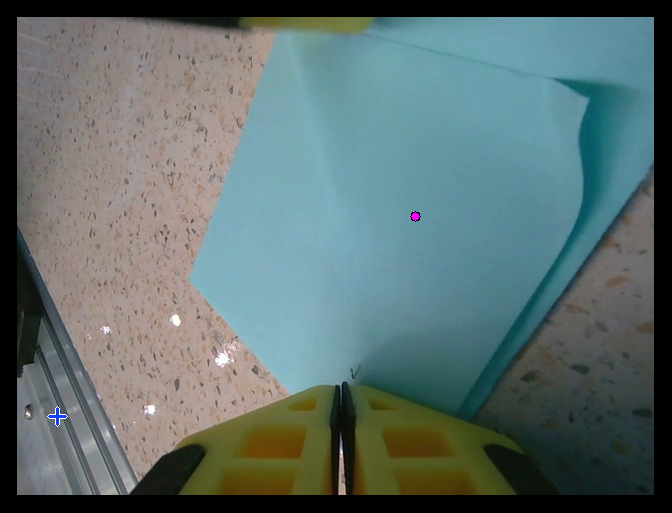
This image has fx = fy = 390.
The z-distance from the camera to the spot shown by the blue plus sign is 23.4cm.
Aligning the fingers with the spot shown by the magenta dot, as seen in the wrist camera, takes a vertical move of 4.4cm up.
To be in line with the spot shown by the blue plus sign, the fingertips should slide 17.2cm left.
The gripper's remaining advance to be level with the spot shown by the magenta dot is 0.9cm.
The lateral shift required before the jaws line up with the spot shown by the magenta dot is 1.5cm right.
